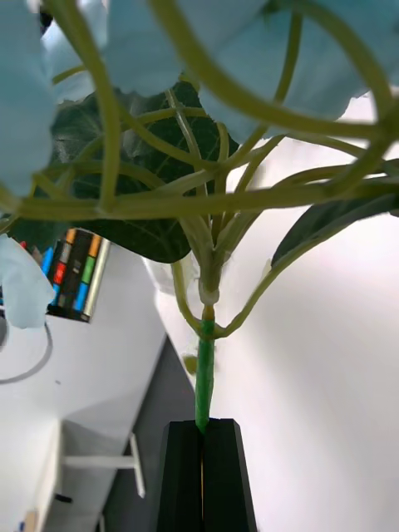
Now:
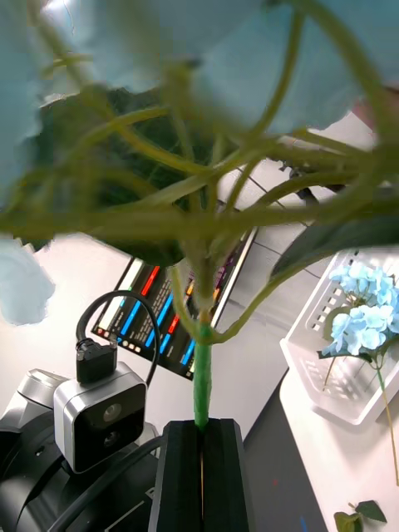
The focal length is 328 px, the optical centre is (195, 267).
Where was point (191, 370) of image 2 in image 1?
[86, 313]
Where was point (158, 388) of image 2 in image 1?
[61, 342]
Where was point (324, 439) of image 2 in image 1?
[182, 317]
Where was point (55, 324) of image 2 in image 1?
out of view
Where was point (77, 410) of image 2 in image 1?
out of view
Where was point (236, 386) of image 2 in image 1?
[137, 323]
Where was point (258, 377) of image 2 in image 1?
[155, 310]
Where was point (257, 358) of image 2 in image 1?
[151, 293]
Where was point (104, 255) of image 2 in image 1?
out of view
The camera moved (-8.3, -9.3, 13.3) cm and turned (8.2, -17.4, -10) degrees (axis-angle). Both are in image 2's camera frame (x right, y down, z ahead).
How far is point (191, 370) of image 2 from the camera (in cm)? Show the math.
Match in image 1: (86, 313)
Lens distortion: small
Corrected for the turn = (86, 313) rotated by (-8.2, 17.4, 10) degrees = (178, 348)
Parallax in y = 348 − 370 = -22 px
Pixels from centre = 348 − 267 = 81 px
Depth = (focal length × move down − pixels from centre × move ahead) ÷ parallax = (328 × (-9.3) − 81 × 13.3) ÷ (-22) = (-3050.4 − 1077.3) ÷ (-22) = -4127.7 ÷ (-22) = 187.6 cm
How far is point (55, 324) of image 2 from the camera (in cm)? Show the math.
Match in image 1: out of view, so can't triangulate
Depth ≈ 228.1 cm
